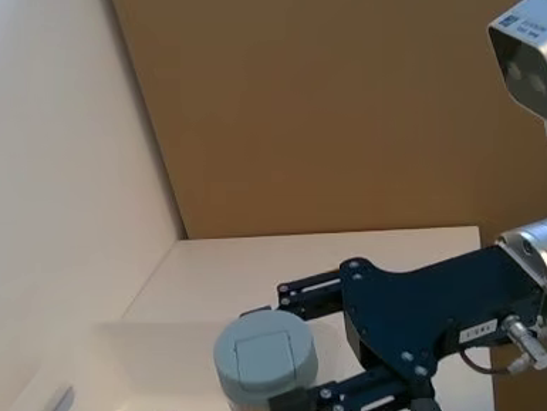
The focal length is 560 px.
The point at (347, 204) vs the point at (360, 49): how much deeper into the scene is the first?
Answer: 11.5cm
